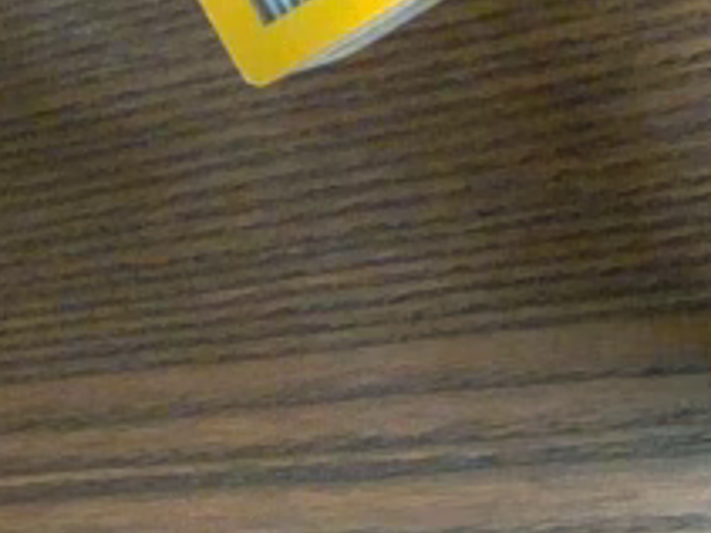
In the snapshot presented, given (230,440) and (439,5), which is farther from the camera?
(230,440)

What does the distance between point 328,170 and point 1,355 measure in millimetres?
54

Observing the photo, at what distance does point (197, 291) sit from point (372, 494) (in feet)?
0.11

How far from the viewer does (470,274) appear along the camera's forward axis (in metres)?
0.13

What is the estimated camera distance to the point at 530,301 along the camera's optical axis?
5.13 inches

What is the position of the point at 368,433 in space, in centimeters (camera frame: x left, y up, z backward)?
(-0.2, -2.1, -13.9)

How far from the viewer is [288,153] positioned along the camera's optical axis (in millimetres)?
135

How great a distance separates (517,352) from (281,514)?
4.0cm

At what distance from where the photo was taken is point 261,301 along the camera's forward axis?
139 mm

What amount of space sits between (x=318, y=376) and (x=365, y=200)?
0.02m

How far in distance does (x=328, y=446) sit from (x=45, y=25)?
6.4cm

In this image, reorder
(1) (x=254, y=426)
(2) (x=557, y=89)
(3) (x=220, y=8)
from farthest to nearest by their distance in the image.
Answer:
(1) (x=254, y=426), (2) (x=557, y=89), (3) (x=220, y=8)

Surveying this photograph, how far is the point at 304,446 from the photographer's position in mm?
142

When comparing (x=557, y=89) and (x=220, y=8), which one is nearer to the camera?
(x=220, y=8)

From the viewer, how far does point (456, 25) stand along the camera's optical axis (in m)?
0.12

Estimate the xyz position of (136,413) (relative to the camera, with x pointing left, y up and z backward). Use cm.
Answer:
(2.9, -2.0, -14.7)

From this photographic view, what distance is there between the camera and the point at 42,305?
0.15 m

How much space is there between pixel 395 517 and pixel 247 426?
2.3 cm

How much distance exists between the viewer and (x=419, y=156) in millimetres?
130

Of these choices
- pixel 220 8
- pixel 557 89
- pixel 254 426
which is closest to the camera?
pixel 220 8

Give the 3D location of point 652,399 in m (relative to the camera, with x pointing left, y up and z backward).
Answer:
(-0.035, -0.016, -0.129)

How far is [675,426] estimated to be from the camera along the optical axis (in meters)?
0.13

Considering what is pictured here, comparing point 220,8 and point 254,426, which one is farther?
point 254,426
